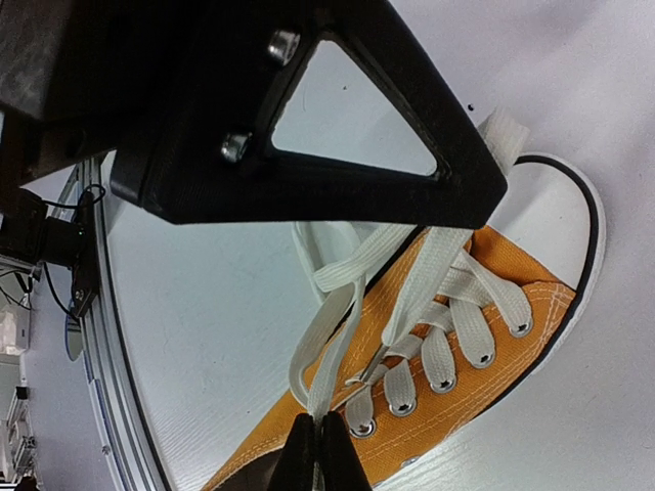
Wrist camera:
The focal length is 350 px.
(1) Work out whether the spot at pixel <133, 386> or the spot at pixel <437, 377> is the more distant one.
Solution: Probably the spot at pixel <133, 386>.
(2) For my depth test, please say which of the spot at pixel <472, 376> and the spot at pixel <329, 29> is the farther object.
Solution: It would be the spot at pixel <472, 376>.
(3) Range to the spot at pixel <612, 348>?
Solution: It's about 11.7 centimeters away.
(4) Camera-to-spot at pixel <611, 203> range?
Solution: 13.0 centimeters from the camera.
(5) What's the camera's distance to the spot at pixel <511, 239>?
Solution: Around 11.7 centimeters.
